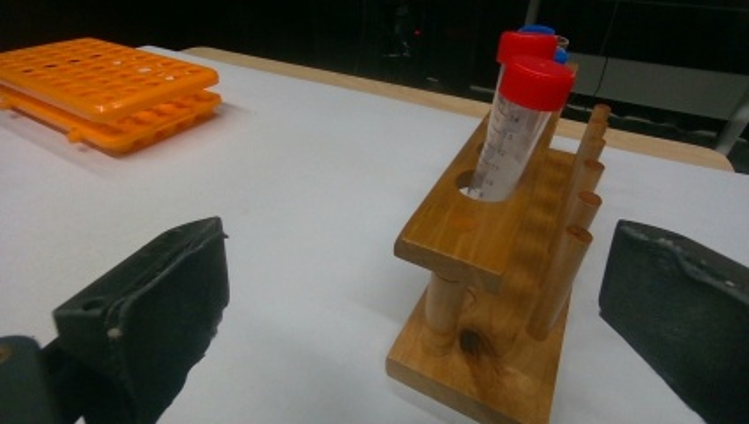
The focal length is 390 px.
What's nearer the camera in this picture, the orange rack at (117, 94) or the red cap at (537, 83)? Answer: the red cap
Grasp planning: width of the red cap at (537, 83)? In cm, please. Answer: approximately 1.9 cm
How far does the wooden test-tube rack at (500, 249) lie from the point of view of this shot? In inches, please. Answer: approximately 4.7 in
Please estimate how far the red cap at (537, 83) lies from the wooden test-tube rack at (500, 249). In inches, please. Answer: approximately 2.0 in
